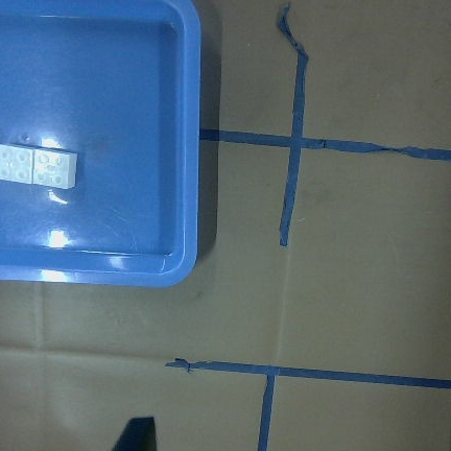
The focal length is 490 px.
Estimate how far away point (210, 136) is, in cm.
45.7
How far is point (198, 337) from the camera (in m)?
0.511
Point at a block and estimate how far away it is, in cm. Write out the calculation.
Location: (14, 159)
Opposite edges: (13, 181), (16, 146)
Size in pixels = √((16 − 13)² + (181 − 146)²) = 35 px
True size ≈ 3.2 cm
Depth = focal length × true size ÷ size in pixels = 490 × 3.2 ÷ 35 = 44.8 cm
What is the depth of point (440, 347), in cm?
51.3
